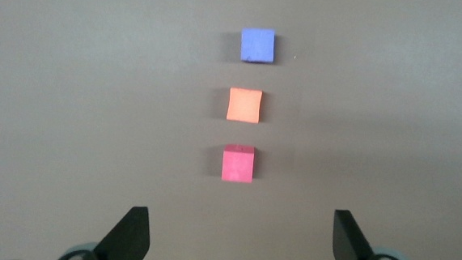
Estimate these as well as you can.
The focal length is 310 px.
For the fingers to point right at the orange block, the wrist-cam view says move up.
